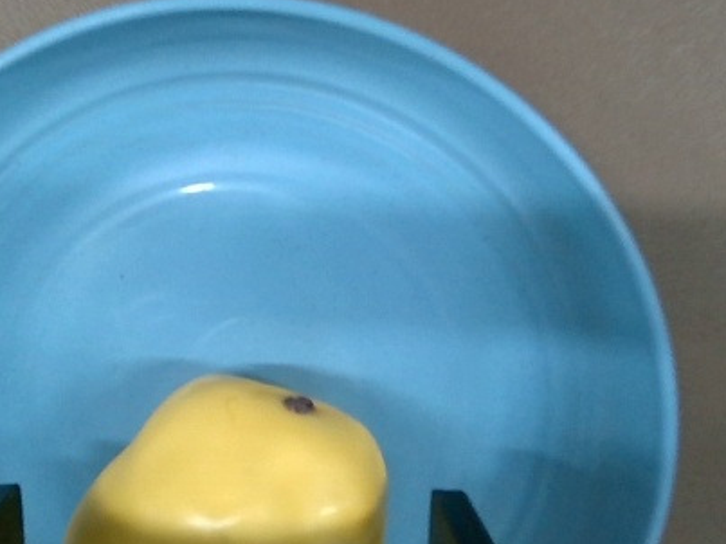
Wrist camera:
Prompt: Needed: the hand-frame displacement taking the fingertips to the blue plate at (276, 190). (in cm) Format: JSON Positive means right and down and forward.
Response: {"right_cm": 1.0, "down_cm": -7.3, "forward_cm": 1.3}

